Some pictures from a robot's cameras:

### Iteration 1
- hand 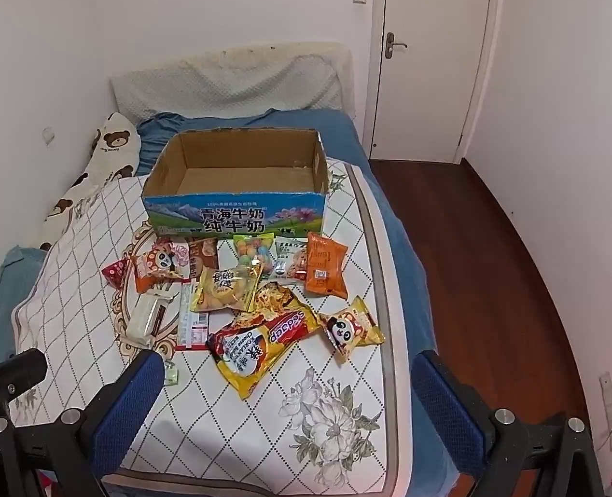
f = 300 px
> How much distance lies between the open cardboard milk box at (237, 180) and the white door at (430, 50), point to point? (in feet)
Straight line: 5.3ft.
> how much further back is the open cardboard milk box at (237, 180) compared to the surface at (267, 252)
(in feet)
0.4ft, approximately.

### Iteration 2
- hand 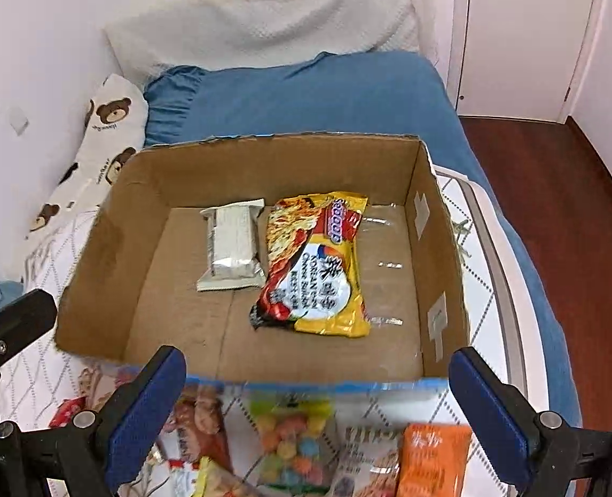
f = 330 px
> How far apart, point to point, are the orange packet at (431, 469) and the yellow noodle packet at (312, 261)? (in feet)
The distance is about 0.7ft.
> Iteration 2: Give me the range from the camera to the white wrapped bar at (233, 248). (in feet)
About 1.1ft from the camera.
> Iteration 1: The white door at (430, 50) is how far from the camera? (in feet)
4.6ft, roughly.
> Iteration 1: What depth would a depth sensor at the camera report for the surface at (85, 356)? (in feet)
It's 1.3ft away.
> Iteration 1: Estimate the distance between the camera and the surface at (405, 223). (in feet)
That's 5.4ft.
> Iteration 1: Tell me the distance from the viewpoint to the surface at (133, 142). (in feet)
The depth is 4.4ft.
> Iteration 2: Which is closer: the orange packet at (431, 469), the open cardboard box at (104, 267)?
Looks like the orange packet.
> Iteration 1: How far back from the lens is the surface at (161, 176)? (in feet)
1.8ft from the camera.
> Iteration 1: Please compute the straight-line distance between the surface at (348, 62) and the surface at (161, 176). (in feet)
Close to 4.6ft.
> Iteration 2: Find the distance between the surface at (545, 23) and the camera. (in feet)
Depth: 3.1ft.
